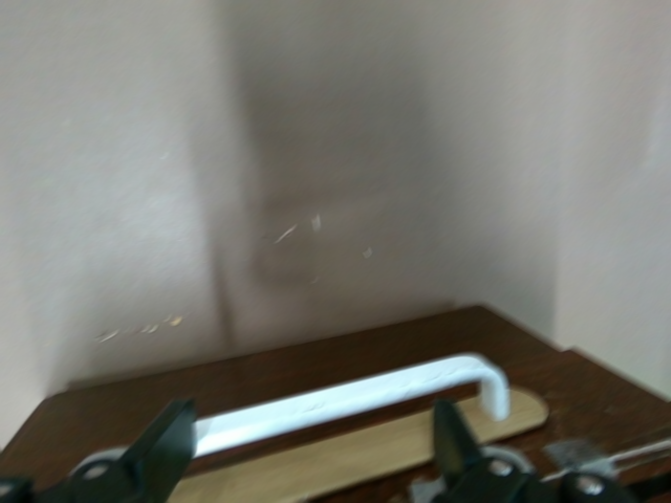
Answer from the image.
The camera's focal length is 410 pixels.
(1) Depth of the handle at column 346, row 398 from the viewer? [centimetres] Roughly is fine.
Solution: Around 16 centimeters.
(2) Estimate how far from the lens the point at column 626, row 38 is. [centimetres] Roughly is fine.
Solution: Around 33 centimeters.
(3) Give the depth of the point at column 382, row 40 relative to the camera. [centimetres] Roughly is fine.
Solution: Around 29 centimeters.
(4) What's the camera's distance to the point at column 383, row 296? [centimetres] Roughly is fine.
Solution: Around 33 centimeters.
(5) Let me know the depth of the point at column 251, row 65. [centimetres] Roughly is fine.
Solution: Around 27 centimeters.
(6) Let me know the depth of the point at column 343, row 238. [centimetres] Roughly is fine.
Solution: Around 31 centimeters.
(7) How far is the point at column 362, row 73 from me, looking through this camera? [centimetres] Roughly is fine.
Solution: Around 29 centimeters.
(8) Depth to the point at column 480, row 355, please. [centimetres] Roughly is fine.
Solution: Around 27 centimeters.
